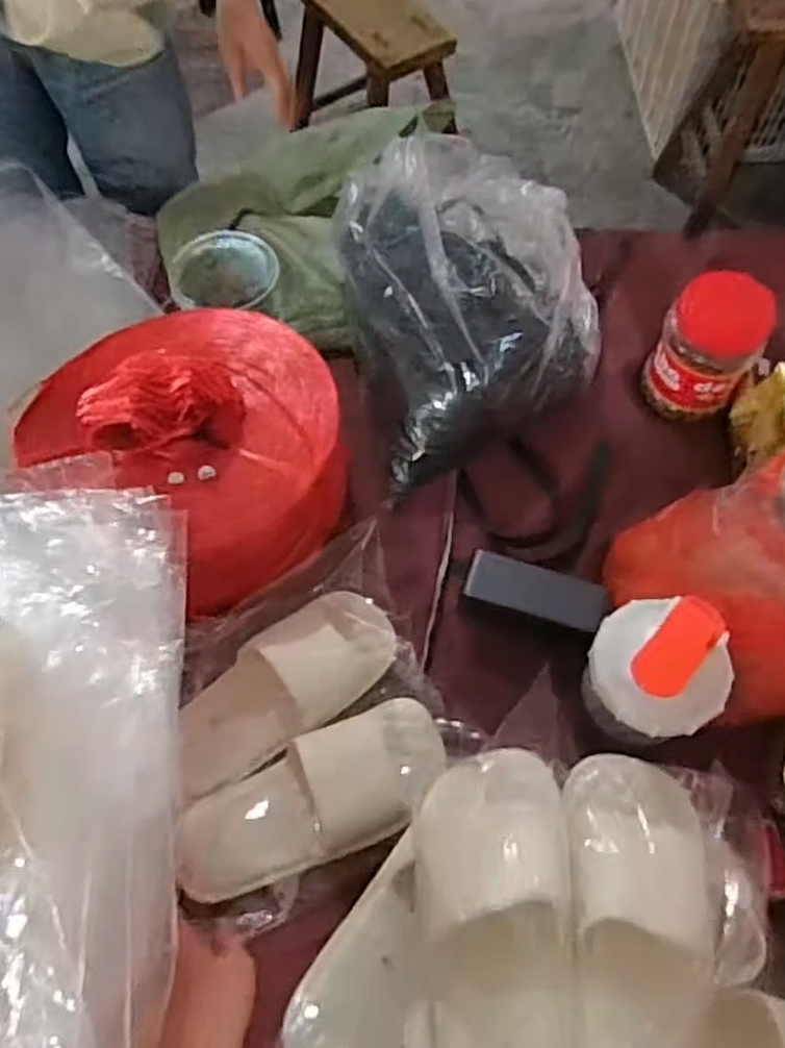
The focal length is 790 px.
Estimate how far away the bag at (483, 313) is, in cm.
82.2
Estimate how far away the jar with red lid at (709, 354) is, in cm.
81.3
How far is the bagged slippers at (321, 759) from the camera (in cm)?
67.9
